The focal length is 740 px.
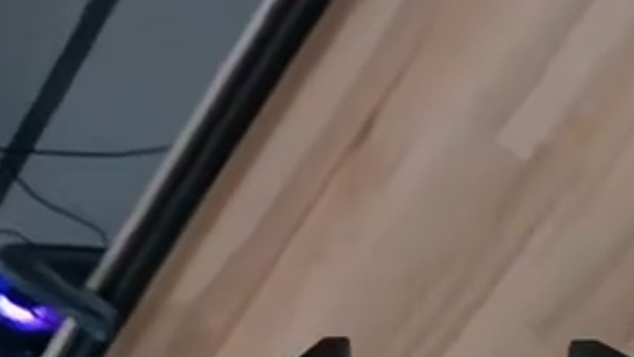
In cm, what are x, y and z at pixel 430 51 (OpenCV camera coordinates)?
(6.4, -7.0, 41.2)

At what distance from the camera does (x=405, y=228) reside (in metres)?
0.40

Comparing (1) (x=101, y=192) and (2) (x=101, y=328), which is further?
(1) (x=101, y=192)

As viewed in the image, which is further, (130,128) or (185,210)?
(130,128)

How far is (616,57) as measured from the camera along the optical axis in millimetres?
364

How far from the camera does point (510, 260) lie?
1.228 feet

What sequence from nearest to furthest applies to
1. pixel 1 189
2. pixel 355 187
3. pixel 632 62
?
pixel 632 62, pixel 355 187, pixel 1 189

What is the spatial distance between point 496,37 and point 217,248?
0.21m

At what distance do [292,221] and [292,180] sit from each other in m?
0.02

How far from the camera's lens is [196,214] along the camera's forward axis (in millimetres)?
471

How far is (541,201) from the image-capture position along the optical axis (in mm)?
371

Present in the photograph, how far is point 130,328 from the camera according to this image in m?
0.48

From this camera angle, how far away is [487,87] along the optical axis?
393mm

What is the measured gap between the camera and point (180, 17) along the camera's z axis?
1.58 metres

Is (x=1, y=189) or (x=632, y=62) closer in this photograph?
(x=632, y=62)

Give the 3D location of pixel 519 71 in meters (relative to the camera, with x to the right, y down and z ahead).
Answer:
(0.107, -0.056, 0.386)

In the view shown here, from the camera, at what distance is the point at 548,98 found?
1.237 feet

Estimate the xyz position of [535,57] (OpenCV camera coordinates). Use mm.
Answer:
(115, -63, 384)

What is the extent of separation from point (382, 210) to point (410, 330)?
6.9 cm

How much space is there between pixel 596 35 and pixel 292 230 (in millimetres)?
200

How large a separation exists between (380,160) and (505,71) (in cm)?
8.4

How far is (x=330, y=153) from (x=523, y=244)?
125 mm

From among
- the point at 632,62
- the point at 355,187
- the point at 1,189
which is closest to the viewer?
the point at 632,62
